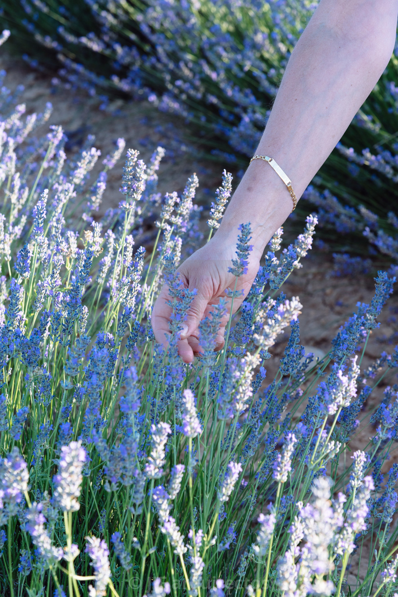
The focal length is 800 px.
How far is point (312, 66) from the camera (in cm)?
83.7
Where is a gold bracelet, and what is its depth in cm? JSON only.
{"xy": [280, 175], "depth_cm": 83.7}
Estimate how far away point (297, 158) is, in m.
0.839
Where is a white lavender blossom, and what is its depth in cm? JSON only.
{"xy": [355, 517], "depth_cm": 59.3}
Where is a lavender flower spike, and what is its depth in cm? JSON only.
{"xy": [69, 476], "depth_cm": 55.2}
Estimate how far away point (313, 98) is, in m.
0.832
